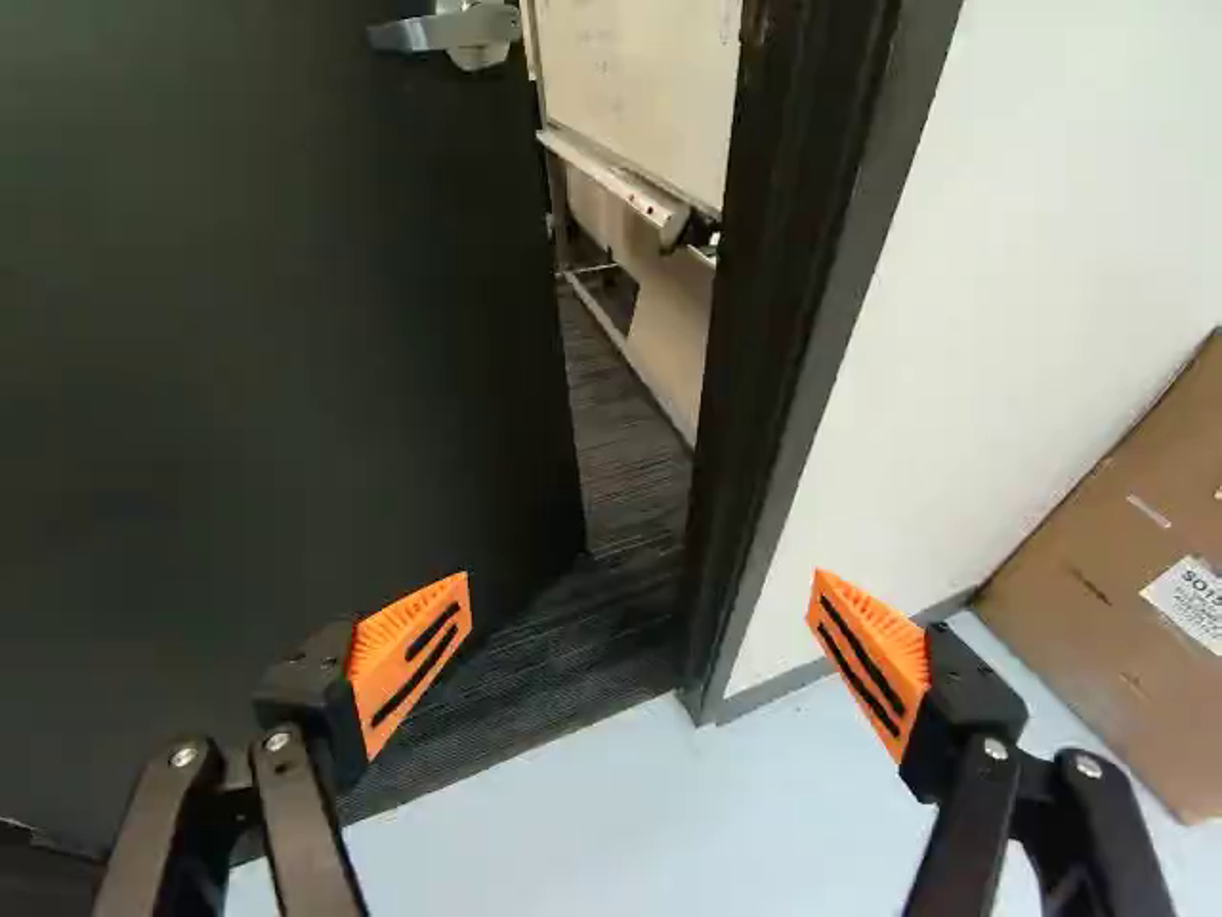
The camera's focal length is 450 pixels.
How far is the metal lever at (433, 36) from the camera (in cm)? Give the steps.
Actual span ~ 14.3 cm
Endpoints: (369, 36), (520, 36)
Span in the image = 520 - 369 = 151 px
Depth = focal length * actual span / span in the image = 450 * 14.3 / 151 = 42.6 cm
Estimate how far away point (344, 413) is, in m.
0.57
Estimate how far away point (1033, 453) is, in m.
0.60
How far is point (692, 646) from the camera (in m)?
0.73
